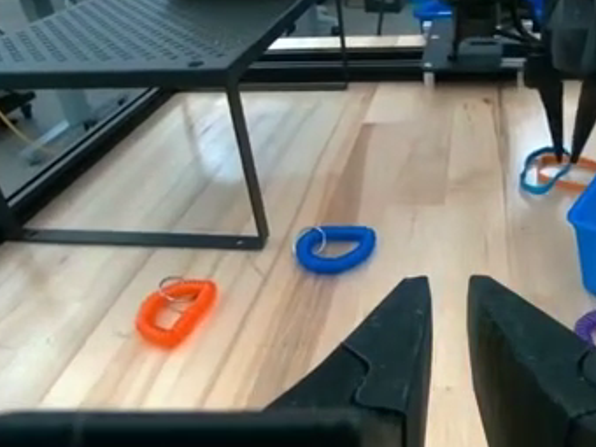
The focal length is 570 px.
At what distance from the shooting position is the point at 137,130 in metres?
0.647

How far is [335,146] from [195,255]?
0.608ft

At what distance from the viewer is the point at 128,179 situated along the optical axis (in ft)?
1.811

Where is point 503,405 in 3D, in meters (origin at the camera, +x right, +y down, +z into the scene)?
(0.029, 0.026, 0.078)

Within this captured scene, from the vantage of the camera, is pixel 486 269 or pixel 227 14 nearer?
pixel 486 269

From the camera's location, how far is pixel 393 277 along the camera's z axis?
0.375m

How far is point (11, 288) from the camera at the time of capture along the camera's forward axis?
0.436 m

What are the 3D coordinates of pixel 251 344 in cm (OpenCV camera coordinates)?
(-2.6, 7.1, 34.8)

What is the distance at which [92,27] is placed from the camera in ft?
1.552

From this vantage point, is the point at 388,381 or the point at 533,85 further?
the point at 533,85

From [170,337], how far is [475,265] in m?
0.197

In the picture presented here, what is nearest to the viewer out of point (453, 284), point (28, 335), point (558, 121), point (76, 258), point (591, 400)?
point (591, 400)

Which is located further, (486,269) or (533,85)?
(533,85)

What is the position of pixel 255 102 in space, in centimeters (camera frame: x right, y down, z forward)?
(-4.7, -14.0, 67.2)

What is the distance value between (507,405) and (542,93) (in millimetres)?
393

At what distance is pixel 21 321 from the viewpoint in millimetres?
404

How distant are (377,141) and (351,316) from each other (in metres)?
0.242

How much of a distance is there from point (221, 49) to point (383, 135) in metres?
0.217

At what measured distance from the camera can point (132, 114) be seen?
2.139 feet

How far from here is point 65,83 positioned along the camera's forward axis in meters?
0.383

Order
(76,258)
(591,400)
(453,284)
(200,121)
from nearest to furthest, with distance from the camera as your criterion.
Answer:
1. (591,400)
2. (453,284)
3. (76,258)
4. (200,121)

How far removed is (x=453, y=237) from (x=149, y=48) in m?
0.247

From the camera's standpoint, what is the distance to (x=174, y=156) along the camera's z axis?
0.579 m
